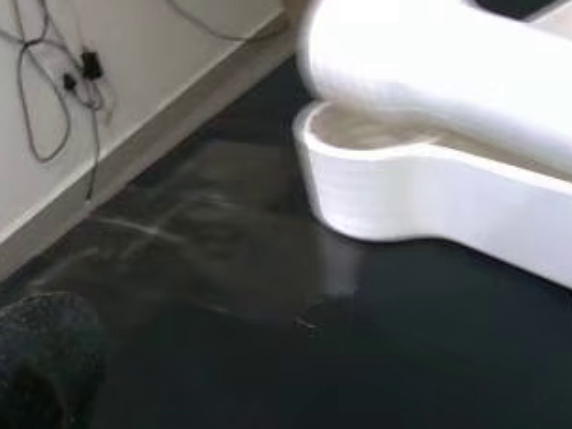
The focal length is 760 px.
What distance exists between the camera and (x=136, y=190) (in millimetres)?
336

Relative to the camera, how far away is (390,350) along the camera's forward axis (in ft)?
0.718

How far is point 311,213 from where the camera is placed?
295 mm

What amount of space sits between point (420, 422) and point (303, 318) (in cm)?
5.6

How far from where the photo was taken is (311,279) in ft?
0.840

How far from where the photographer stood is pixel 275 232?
288 mm

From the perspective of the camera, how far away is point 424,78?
223 millimetres

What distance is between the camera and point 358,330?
0.750ft

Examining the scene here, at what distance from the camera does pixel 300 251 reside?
27.3 centimetres

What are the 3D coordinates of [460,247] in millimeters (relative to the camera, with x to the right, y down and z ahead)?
(58, 11, 256)

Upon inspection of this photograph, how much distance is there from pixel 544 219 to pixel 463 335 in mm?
40

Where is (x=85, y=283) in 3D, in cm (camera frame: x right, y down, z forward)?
(-7.3, 2.5, 27.8)

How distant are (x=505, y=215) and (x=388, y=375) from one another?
5.9cm

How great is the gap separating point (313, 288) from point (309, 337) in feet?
0.079

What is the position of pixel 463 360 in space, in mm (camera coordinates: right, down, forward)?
(49, 40, 209)

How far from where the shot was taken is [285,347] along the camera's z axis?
22.8cm
